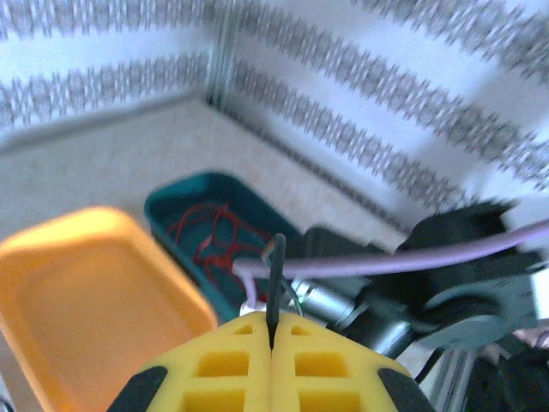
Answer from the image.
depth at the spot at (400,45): 22.3 inches
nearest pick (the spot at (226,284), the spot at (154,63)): the spot at (226,284)
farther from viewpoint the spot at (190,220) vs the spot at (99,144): the spot at (99,144)
